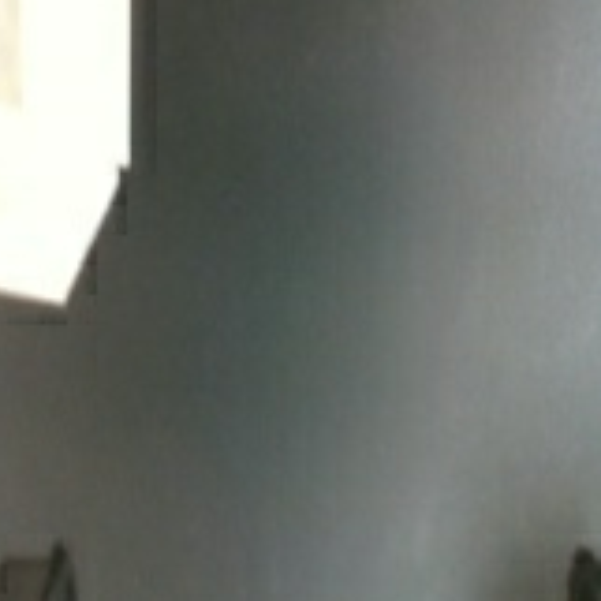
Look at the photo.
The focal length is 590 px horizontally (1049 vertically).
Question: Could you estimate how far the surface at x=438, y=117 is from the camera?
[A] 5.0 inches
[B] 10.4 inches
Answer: A

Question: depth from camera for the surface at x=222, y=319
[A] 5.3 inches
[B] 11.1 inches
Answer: A

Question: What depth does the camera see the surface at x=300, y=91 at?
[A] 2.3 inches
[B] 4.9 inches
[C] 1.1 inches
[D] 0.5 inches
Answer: B

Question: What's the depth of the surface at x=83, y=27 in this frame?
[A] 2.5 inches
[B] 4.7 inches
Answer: B

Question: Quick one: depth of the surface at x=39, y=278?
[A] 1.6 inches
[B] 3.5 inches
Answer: B

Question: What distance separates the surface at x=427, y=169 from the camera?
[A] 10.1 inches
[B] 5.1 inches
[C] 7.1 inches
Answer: B

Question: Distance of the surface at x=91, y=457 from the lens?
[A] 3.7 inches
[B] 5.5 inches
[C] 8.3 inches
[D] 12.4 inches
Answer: B

